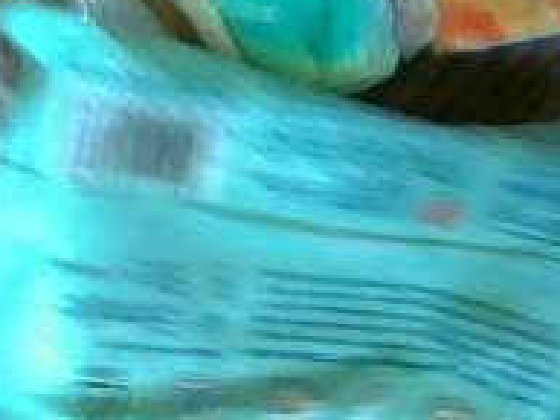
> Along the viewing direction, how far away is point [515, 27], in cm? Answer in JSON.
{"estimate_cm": 18.0}
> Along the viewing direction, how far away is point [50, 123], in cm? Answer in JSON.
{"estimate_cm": 15.7}
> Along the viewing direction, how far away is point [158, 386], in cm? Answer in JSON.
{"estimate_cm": 16.3}
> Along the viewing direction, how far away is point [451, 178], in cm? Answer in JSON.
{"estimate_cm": 16.9}
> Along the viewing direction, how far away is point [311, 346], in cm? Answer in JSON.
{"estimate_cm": 16.7}
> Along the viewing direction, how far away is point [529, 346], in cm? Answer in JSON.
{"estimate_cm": 17.8}
